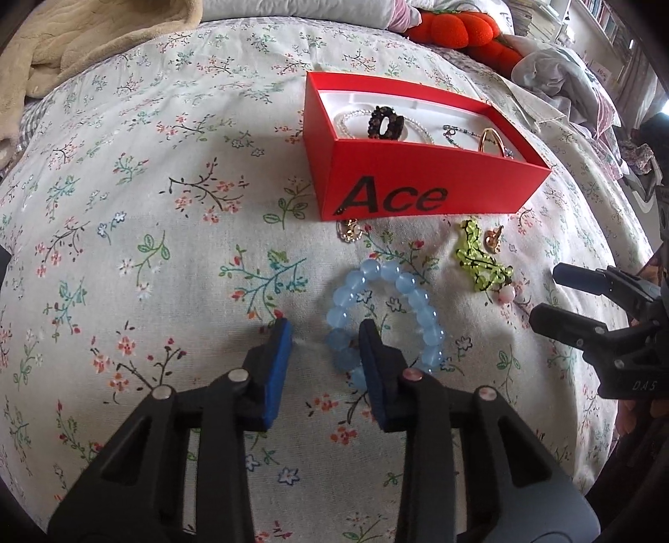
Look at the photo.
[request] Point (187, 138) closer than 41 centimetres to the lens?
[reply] yes
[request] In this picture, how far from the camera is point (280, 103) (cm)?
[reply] roughly 20.1 centimetres
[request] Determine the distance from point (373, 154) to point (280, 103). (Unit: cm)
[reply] roughly 14.7 centimetres
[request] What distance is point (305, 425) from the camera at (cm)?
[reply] roughly 9.5 centimetres
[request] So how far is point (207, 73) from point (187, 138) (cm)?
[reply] roughly 20.5 centimetres
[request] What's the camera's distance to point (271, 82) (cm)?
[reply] roughly 24.7 centimetres
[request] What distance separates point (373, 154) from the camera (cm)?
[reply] roughly 11.0 centimetres
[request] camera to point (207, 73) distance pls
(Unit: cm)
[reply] roughly 26.8 centimetres
